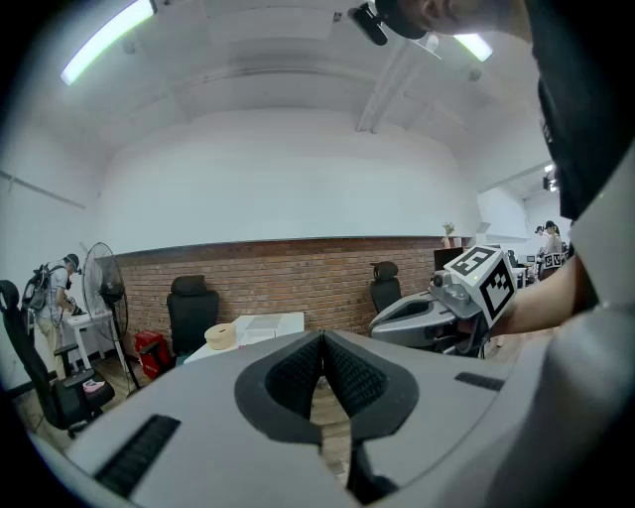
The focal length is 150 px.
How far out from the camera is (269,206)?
125.4cm

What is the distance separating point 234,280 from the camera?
128.0 centimetres

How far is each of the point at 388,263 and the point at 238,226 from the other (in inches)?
52.73

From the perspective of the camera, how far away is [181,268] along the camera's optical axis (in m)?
1.19

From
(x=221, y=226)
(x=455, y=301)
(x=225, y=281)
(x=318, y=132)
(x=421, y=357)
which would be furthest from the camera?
(x=318, y=132)

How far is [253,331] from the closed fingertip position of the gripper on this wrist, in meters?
0.85

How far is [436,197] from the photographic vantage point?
1.61 meters

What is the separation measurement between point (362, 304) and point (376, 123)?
2142 mm

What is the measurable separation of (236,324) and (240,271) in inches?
19.12

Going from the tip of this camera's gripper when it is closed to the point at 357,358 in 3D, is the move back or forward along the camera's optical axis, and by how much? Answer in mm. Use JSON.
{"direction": "back", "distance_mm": 38}

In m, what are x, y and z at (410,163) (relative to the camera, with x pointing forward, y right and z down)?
(1.586, 1.169, -1.192)

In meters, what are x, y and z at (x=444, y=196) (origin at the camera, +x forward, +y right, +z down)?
(1.647, 1.718, -0.808)

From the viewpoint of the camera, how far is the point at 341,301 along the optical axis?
1.43 metres

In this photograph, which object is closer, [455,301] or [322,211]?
[455,301]

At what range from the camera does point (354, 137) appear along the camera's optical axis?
147.4cm

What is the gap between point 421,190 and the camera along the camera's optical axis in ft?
5.15

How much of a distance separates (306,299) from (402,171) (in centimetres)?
183.6

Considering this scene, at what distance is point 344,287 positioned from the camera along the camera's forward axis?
4.735 feet

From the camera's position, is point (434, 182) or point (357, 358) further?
point (434, 182)

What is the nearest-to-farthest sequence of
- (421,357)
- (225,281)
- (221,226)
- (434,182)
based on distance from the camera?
(421,357), (221,226), (225,281), (434,182)

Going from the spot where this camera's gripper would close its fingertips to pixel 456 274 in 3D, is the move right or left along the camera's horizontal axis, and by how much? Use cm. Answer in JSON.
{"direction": "right", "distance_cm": 18.0}

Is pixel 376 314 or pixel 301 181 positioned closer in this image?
pixel 301 181

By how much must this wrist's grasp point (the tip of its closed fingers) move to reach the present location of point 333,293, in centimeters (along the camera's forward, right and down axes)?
(131.1, 12.8, 31.7)

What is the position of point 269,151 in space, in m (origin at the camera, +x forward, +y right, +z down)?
(1.291, -0.508, -1.049)

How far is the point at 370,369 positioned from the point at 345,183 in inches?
61.43

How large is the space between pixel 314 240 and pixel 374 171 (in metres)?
1.03

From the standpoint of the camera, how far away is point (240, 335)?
2.781 ft
